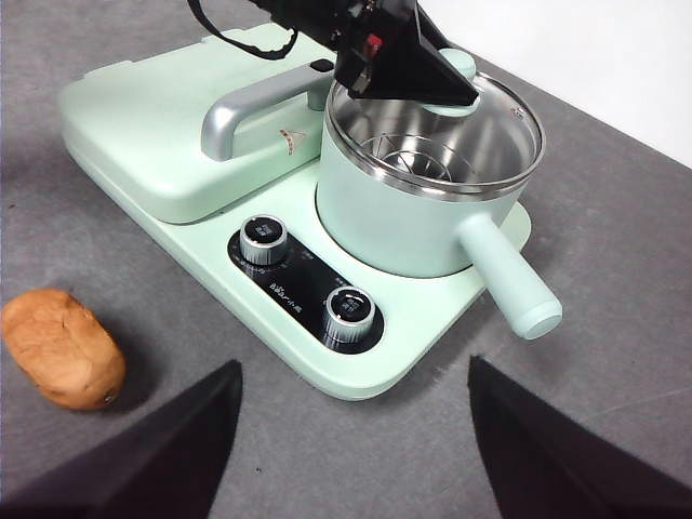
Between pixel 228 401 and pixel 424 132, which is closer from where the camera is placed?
pixel 228 401

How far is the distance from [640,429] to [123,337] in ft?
1.300

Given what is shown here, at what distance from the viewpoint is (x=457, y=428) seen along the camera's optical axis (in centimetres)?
35.4

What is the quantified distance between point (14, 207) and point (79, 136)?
103 mm

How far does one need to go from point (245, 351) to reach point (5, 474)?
6.27 inches

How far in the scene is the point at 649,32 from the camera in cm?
59.5

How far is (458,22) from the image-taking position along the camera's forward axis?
29.22 inches

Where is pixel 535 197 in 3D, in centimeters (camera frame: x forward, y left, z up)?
(54.5, -20.2, 6.8)

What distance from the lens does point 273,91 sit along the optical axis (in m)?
0.367

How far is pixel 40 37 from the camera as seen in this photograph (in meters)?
0.595

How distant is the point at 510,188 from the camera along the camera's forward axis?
0.320 meters

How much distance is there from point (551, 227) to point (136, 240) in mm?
406

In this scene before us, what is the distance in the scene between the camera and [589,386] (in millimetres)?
395

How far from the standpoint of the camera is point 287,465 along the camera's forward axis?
1.043 feet

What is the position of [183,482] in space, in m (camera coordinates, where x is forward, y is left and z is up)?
(0.089, 0.031, -0.041)

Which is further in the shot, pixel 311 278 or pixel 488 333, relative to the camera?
pixel 488 333

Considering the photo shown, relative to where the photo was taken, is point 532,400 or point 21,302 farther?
point 21,302

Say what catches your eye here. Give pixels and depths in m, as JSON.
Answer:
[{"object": "potato", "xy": [62, 348], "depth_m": 0.299}, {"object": "grey table", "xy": [606, 215], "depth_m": 0.544}, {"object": "desk", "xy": [649, 324], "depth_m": 0.449}]
